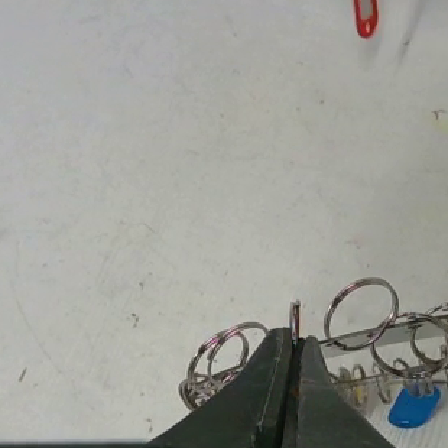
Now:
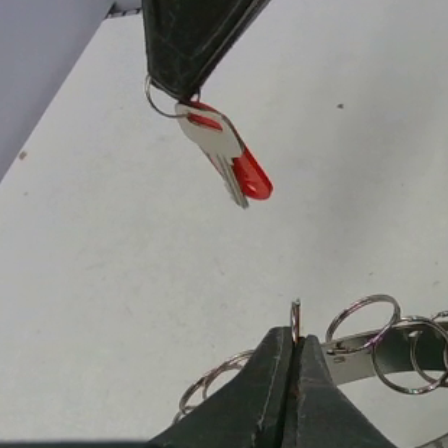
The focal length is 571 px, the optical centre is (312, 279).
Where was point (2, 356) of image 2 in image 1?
out of view
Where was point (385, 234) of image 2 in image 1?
out of view
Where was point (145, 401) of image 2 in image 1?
[148, 170]
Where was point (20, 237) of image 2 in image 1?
out of view
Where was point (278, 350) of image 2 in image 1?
on the gripper
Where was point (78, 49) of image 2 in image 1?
out of view
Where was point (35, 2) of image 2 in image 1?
out of view
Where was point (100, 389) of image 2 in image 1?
[100, 156]
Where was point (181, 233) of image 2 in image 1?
out of view
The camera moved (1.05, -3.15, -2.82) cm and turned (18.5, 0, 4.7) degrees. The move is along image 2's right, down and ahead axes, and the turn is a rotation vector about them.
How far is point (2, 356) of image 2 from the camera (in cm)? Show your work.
Match in image 1: out of view, so can't triangulate
Depth by eye ≈ 57.9 cm
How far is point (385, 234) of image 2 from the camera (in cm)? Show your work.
Match in image 1: out of view, so can't triangulate
Depth by eye ≈ 47.3 cm
